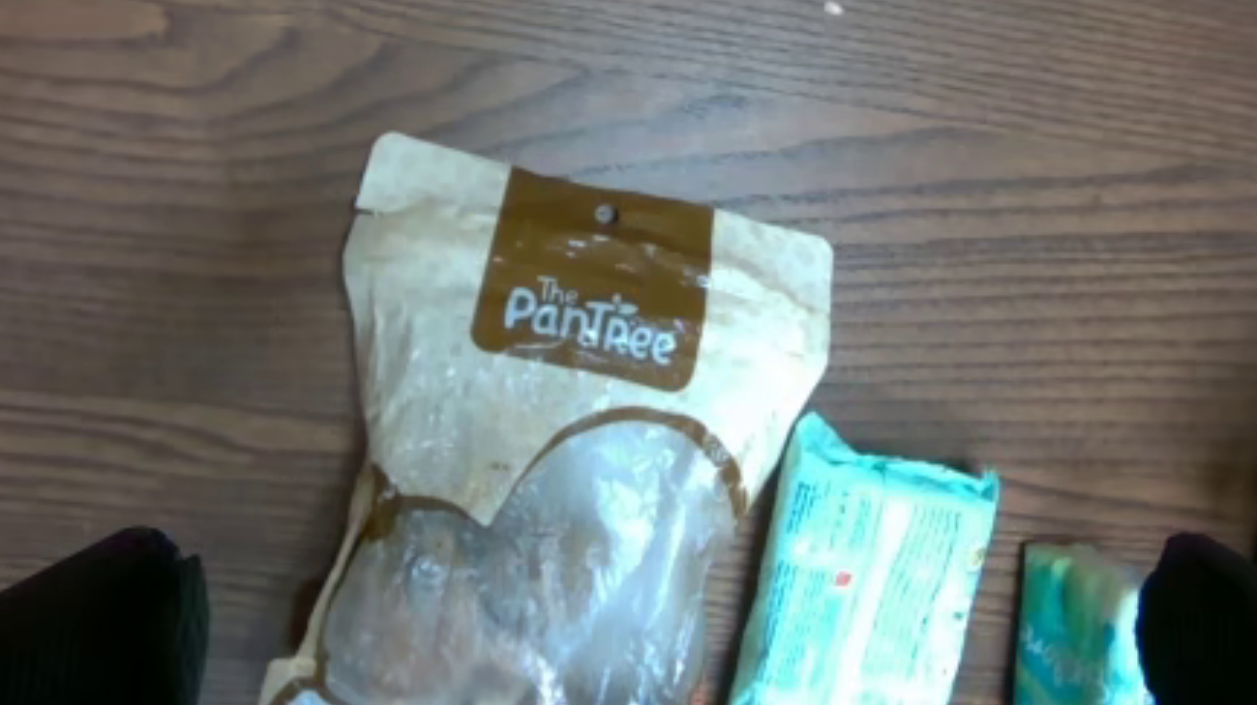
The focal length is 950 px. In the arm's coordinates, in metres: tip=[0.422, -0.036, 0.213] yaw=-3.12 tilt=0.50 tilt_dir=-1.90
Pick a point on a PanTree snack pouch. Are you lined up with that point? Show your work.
PanTree snack pouch: at (596, 323)
Spot straight below the gripper: (521, 374)
Gap right in the picture ≈ 0.022 m
Gap up in the picture ≈ 0.015 m
Picture right, in the arm's axes = (cos(yaw), sin(yaw)) = (cos(-3.12), sin(-3.12)) = (-1.000, -0.022)
Picture up, in the arm's axes = (-sin(yaw), cos(yaw)) = (0.022, -1.000)
Move = gap right · picture right + gap up · picture up = 0.022 · (-1.000, -0.022) + 0.015 · (0.022, -1.000) = (-0.022, -0.015) m
Goal = tip + move = (0.422, -0.036) + (-0.022, -0.015) = (0.400, -0.051) m
Distance to move = √((-0.022)² + (-0.015)²) = 0.027 m
Lined up (within 0.02 m)? 0.027 ≥ 0.02, so no
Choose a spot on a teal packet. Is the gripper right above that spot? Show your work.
Teal packet: at (881, 532)
Spot straight below the gripper: (521, 374)
Gap right in the picture ≈ 0.116 m
Gap up in the picture ≈ -0.054 m
Picture right, in the arm's axes = (cos(yaw), sin(yaw)) = (cos(-3.12), sin(-3.12)) = (-1.000, -0.022)
Picture up, in the arm's axes = (-sin(yaw), cos(yaw)) = (0.022, -1.000)
Move = gap right · picture right + gap up · picture up = 0.116 · (-1.000, -0.022) + (-0.054) · (0.022, -1.000) = (-0.117, 0.051) m
Goal = tip + move = (0.422, -0.036) + (-0.117, 0.051) = (0.305, 0.015) m
Distance to move = √((-0.117)² + 0.051²) = 0.128 m
Lined up (within 0.02 m)? 0.128 ≥ 0.02, so no
